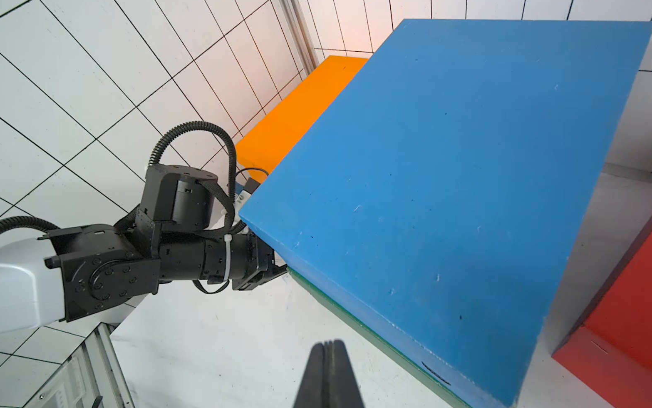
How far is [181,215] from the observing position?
0.306 metres

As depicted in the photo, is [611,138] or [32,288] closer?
[611,138]

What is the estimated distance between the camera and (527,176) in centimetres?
19.6

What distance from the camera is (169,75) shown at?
1.741 feet

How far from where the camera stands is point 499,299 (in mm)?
163

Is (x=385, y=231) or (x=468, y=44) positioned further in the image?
(x=468, y=44)

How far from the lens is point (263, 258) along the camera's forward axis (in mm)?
355

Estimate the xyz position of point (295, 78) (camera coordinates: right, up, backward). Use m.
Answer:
(-0.081, 0.312, -0.739)

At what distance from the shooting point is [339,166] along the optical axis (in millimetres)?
249

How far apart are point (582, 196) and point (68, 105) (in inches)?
25.44

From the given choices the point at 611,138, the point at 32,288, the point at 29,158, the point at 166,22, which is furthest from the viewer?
the point at 166,22

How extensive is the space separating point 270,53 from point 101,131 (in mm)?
380

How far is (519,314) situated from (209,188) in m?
0.296

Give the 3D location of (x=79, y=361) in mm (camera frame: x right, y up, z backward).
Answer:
(-464, -276, -537)

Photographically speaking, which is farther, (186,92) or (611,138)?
(186,92)

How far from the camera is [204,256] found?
0.326 m

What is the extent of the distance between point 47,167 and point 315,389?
0.589m

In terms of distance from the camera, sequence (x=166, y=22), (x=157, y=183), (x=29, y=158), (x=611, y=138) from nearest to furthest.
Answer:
(x=611, y=138) → (x=157, y=183) → (x=29, y=158) → (x=166, y=22)

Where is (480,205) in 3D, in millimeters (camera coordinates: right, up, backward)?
(109, -1, -195)

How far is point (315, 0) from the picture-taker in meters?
0.603

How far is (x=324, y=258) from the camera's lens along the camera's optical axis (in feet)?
0.678

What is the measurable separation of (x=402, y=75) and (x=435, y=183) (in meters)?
0.138

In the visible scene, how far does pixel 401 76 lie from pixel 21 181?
0.574m
